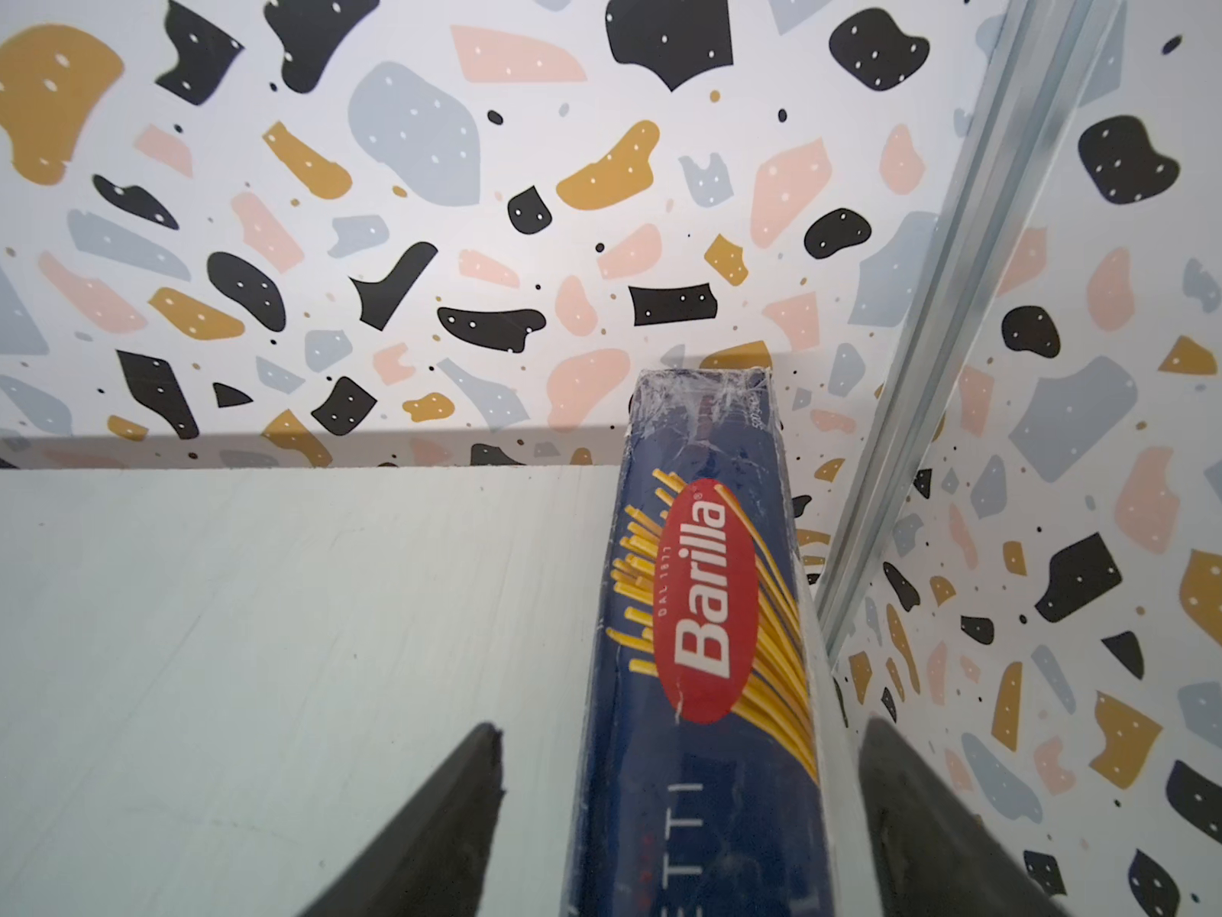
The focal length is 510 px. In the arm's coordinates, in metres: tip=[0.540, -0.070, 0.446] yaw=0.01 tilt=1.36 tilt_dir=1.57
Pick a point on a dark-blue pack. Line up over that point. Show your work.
Dark-blue pack: at (702, 604)
Going straight down, the gripper lands at: (671, 816)
Gap right in the image ~ 0.009 m
Gap up in the image ~ 0.051 m
Image right, in the arm's axes = (cos(yaw), sin(yaw)) = (cos(0.01), sin(0.01)) = (1.000, 0.010)
Image up, in the arm's axes = (-sin(yaw), cos(yaw)) = (-0.010, 1.000)
Move = gap right * image right + gap up * image up = 0.009 * (1.000, 0.010) + 0.051 * (-0.010, 1.000) = (0.008, 0.051) m
New position = tip + move = (0.540, -0.070) + (0.008, 0.051) = (0.548, -0.019) m
Length of the move = sqrt(0.008**2 + 0.051**2) = 0.052 m
Lined up before the move (within 0.02 m)? 0.052 >= 0.02, so no
